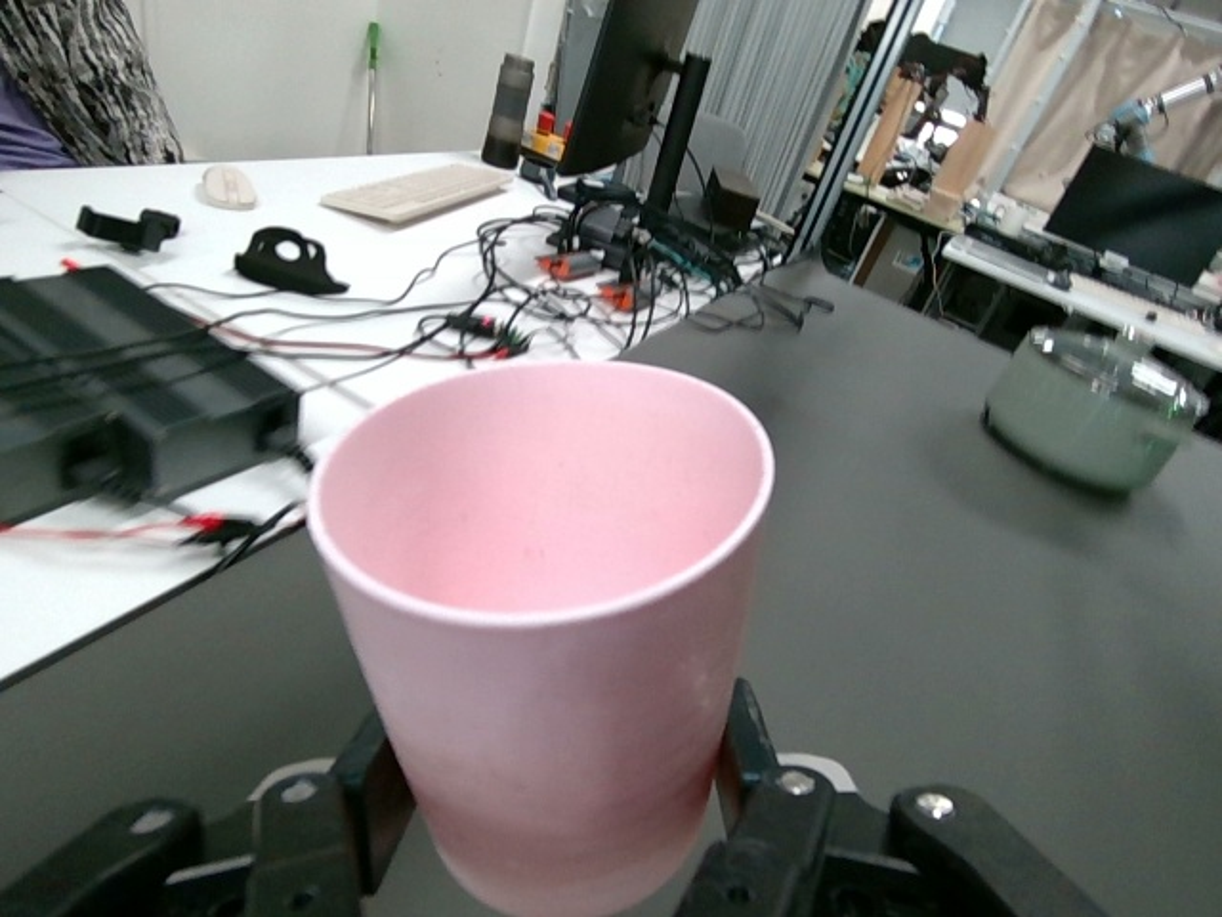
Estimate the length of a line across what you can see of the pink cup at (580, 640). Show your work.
Actual size ≈ 5.9 cm
Endpoints: (336, 593), (734, 670)
Apparent size = √((734 - 336)² + (670 - 593)²) = 405 px
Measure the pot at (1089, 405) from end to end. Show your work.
Actual size ≈ 22.0 cm
Endpoints: (1054, 471), (1136, 340)
Apparent size = √((1136 - 1054)² + (471 - 340)²) = 155 px
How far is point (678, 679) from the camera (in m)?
0.10
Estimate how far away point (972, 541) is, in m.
0.79
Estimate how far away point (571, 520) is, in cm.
15.4
